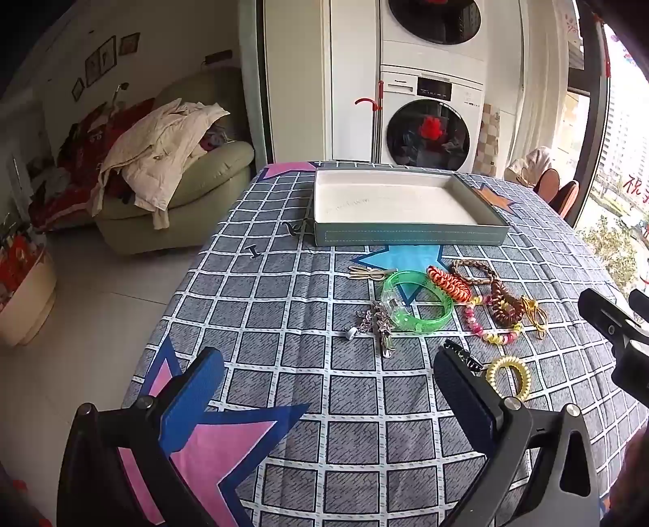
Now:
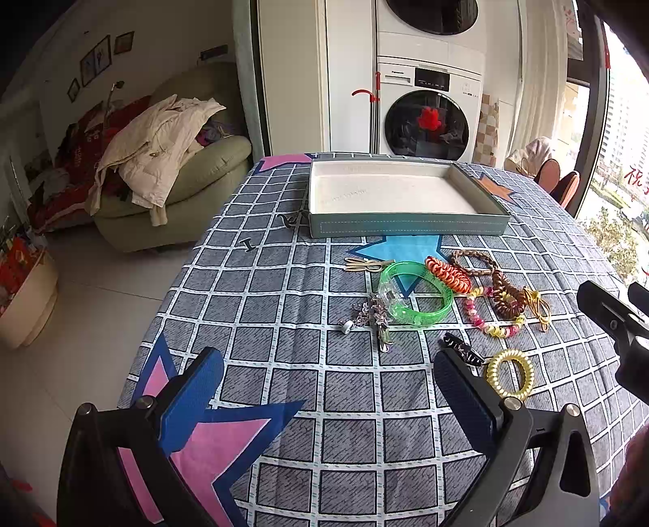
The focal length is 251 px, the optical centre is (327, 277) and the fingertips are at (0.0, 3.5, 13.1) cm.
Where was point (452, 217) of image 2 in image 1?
[452, 227]
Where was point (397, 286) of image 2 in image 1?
[400, 294]
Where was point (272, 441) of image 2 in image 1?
[278, 443]
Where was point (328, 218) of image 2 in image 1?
[332, 227]
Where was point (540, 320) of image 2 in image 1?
[537, 328]
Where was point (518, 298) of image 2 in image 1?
[516, 307]
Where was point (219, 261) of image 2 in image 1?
[224, 266]
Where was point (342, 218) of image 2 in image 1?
[346, 227]
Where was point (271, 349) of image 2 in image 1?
[277, 353]
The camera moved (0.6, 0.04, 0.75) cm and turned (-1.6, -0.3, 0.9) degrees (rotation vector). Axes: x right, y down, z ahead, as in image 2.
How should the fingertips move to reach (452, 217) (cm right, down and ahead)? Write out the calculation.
In image 1: (452, 227)
Lens distortion: too large to triangulate
Depth ≈ 28.7 cm
Right of the camera ≈ 16.0 cm
Down from the camera ≈ -7.7 cm
Offset = (right, down, depth) - fingertips = (16.0, -7.7, 28.7) - (0.0, 3.5, 13.1) = (16.0, -11.2, 15.6) cm
Would the fingertips close on that exact spot? no
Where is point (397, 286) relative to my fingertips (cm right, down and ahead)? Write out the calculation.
In image 1: (400, 294)
Lens distortion: small
Corrected for the turn = (400, 294) rotated by (1.6, 0.3, -0.9) degrees = (402, 286)
Disparity in x = 402 - 397 = 5 px, too small to triangulate
Depth ≈ 25.1 cm
Right of the camera ≈ 7.3 cm
Down from the camera ≈ 0.9 cm
Offset = (right, down, depth) - fingertips = (7.3, 0.9, 25.1) - (0.0, 3.5, 13.1) = (7.3, -2.6, 12.0) cm
Would the fingertips close on that exact spot? no
